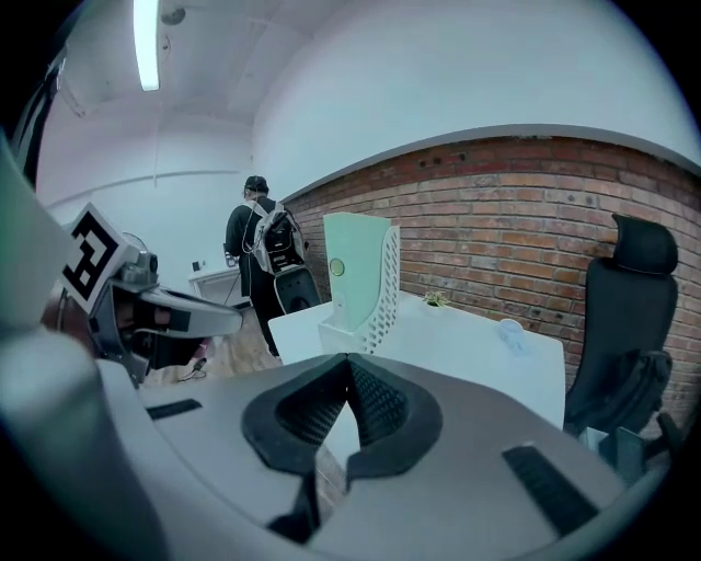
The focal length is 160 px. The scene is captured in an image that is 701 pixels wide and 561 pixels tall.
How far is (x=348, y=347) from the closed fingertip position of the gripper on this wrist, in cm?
20.0

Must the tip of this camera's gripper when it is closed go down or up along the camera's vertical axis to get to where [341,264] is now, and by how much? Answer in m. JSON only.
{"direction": "up", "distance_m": 0.070}

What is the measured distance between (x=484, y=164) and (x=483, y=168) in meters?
0.015

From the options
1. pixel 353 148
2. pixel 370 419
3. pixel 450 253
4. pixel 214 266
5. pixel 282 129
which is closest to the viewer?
pixel 370 419

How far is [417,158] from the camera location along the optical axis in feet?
2.244

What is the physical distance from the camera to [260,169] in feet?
6.009

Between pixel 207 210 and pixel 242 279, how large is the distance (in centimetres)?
162.2

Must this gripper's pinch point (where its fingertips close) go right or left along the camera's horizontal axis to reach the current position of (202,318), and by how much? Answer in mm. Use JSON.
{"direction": "left", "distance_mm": 115}

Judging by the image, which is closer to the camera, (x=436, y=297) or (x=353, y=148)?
(x=436, y=297)

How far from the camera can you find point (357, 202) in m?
1.025

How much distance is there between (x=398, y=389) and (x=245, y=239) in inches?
49.21

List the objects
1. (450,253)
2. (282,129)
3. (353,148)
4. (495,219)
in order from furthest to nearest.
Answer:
(282,129), (353,148), (450,253), (495,219)

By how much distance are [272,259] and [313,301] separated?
1.450 ft

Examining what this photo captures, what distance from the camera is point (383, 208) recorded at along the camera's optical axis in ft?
2.949

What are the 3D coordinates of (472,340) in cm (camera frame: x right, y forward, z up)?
(34.4, 38.6, -18.3)

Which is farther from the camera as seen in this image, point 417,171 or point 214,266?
point 214,266

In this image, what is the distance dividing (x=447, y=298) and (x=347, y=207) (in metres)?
0.847

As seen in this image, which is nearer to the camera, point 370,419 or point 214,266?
point 370,419

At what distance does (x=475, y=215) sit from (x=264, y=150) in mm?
2335

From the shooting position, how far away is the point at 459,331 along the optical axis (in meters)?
0.434

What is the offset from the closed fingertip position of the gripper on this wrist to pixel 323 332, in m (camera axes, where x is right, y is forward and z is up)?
(-0.045, 0.200, -0.057)

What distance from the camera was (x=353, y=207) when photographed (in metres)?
1.060

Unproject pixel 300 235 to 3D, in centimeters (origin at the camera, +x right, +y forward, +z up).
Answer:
(-37.4, 119.1, 30.3)

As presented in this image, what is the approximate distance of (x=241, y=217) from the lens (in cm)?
97.9

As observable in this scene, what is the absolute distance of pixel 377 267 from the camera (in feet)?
1.120

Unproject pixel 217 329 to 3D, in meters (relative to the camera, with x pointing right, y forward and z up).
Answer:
(-0.115, 0.117, -0.047)

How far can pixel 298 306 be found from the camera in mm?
1176
